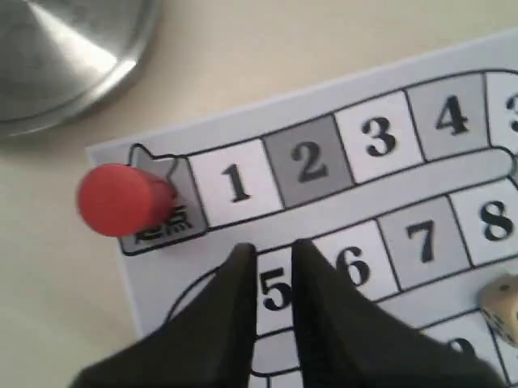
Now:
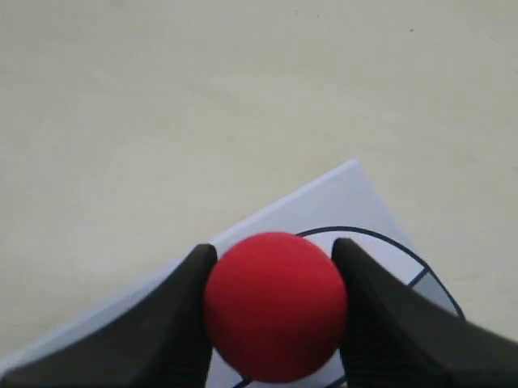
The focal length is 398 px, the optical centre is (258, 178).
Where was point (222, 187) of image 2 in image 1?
[446, 18]
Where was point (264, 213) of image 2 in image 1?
[474, 49]
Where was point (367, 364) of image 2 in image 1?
on the gripper
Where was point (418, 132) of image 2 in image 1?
out of view
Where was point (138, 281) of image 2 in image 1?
[366, 72]
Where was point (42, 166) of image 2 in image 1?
out of view
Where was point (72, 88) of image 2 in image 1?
out of view
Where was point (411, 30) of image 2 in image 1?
out of view
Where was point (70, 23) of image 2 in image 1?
out of view
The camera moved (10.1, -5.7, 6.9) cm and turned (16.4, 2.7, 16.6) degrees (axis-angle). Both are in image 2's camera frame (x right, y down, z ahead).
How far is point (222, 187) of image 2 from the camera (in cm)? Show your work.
Match in image 1: (446, 18)
Lens distortion: small
Corrected for the turn = (446, 18) rotated by (-16.4, -2.7, -16.6) degrees = (377, 101)
Parallax in x = 377 - 222 = 155 px
Pixels from centre = 377 - 258 = 119 px
Depth = (focal length * move right - pixels from centre * move ahead) / parallax = (398 * 10.1 - 119 * 6.9) / 155 = (4019.8 - 821.1) / 155 = 3198.7 / 155 = 20.6 cm
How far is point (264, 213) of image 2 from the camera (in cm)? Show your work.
Match in image 1: (474, 49)
Lens distortion: small
Corrected for the turn = (474, 49) rotated by (-16.4, -2.7, -16.6) degrees = (411, 119)
Parallax in x = 411 - 264 = 147 px
Pixels from centre = 411 - 258 = 153 px
Depth = (focal length * move right - pixels from centre * move ahead) / parallax = (398 * 10.1 - 153 * 6.9) / 147 = (4019.8 - 1055.7) / 147 = 2964.1 / 147 = 20.2 cm
